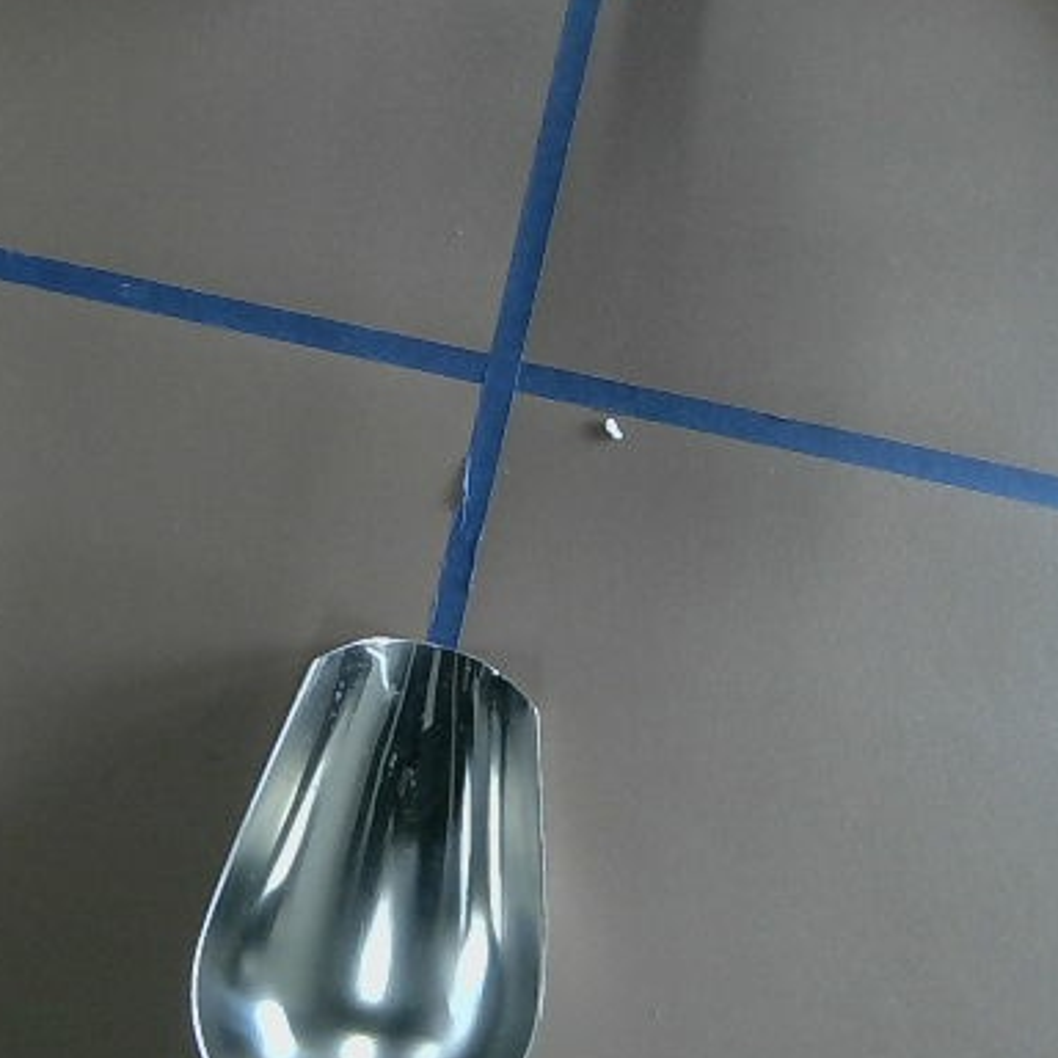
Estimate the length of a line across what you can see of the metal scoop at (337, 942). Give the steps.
Actual size: about 9.9 cm
Edges: (199, 942), (544, 942)
Size in the image = 544 - 199 = 345 px
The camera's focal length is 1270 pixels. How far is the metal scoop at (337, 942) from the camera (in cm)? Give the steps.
Distance from the camera = focal length * actual size / size in the image = 1270 * 9.9 / 345 = 36.4 cm
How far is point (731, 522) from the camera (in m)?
0.406
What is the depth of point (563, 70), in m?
0.416
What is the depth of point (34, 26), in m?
0.414
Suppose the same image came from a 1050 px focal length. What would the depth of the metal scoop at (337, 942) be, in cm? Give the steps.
Distance from the camera = focal length * actual size / size in the image = 1050 * 9.9 / 345 = 30.1 cm
